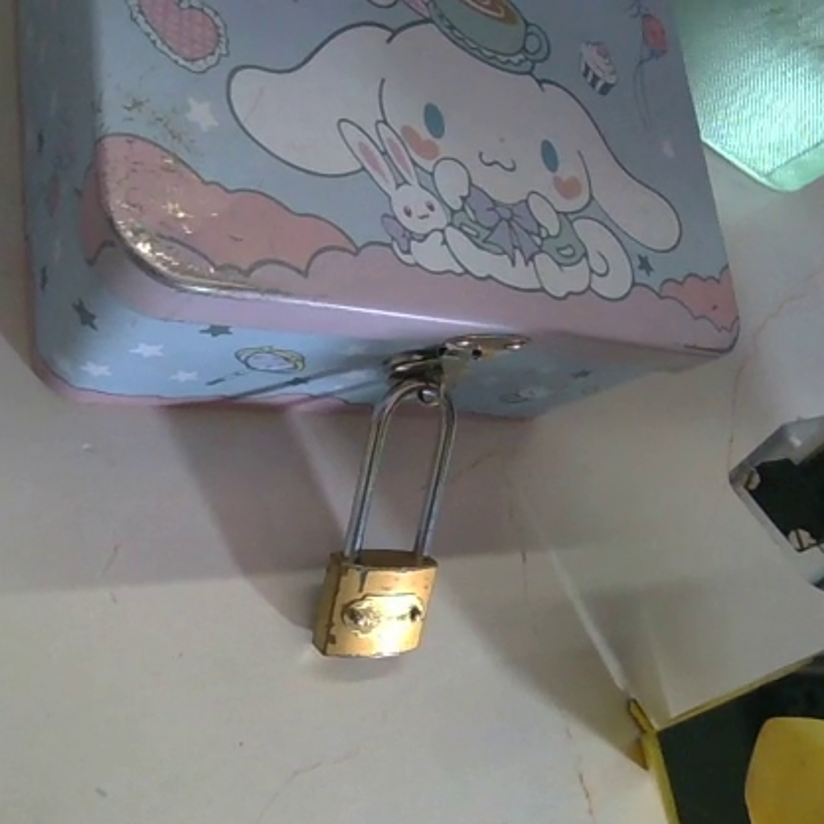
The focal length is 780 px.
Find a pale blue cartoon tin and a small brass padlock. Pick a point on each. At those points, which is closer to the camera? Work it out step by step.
Pale blue cartoon tin: at (366, 178), depth ≈ 15.2 cm
Small brass padlock: at (376, 603), depth ≈ 19.8 cm
Depths: 15.2 < 19.8
Answer: pale blue cartoon tin
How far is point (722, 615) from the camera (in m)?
0.305
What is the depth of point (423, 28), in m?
0.170
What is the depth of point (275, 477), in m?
0.211
